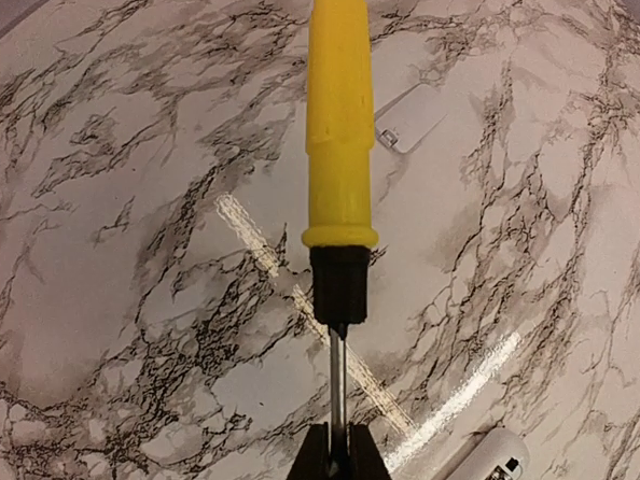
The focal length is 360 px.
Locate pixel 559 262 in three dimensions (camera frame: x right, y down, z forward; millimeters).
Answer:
(176, 15, 228)

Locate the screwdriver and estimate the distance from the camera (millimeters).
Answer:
[339,136], 86 millimeters

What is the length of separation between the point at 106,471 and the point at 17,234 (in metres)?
0.155

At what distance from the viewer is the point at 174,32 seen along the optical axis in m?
0.209

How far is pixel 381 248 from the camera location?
0.207m

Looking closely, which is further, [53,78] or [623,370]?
[623,370]

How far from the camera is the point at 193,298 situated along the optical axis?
187 millimetres

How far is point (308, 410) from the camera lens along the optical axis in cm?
18.7

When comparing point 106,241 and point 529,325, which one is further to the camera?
point 529,325

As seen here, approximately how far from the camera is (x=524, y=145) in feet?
0.777

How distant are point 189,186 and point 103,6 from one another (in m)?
0.172

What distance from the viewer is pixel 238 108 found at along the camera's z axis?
207 millimetres

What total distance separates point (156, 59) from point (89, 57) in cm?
5.3

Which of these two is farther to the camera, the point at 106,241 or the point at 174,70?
the point at 174,70

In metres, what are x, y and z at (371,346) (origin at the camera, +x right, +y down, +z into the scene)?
(0.029, 0.060, 0.198)

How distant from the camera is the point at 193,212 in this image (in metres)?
0.194

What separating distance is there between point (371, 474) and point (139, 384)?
6.29 inches

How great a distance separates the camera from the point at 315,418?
18.7 cm
